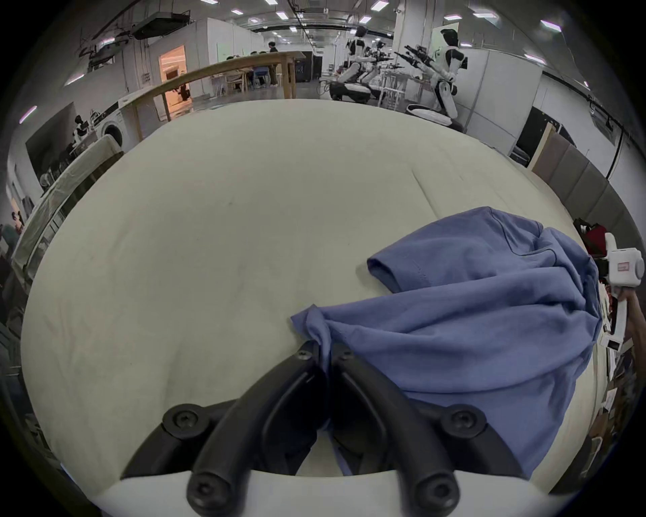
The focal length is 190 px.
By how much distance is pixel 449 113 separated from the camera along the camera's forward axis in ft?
4.912

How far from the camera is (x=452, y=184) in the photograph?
0.775 feet

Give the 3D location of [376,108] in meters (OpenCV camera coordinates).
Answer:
(0.206, -0.584, 0.576)

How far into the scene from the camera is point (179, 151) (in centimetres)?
28.4

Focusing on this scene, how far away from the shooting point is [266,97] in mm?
3106

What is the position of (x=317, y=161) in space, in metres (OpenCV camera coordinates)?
(-0.007, -0.130, 0.234)

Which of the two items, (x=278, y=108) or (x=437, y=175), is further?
(x=278, y=108)

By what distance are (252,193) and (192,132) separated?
432mm

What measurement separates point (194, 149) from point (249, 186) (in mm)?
237

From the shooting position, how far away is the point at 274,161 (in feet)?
0.766

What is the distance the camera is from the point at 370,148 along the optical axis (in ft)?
0.909

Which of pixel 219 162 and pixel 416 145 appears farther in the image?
pixel 416 145

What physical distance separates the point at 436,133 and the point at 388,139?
0.306 m

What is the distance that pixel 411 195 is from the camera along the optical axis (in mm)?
204

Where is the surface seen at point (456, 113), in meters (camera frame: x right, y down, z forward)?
(1.586, -1.739, 1.473)

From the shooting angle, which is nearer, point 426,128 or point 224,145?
point 224,145

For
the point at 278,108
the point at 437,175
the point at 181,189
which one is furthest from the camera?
the point at 278,108

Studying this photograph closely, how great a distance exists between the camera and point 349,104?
578 mm

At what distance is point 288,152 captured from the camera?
250 millimetres

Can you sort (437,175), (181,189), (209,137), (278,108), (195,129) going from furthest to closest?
(278,108) → (195,129) → (209,137) → (437,175) → (181,189)

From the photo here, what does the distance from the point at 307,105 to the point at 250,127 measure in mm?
299

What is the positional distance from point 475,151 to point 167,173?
0.805 m

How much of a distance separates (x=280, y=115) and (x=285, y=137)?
199 millimetres
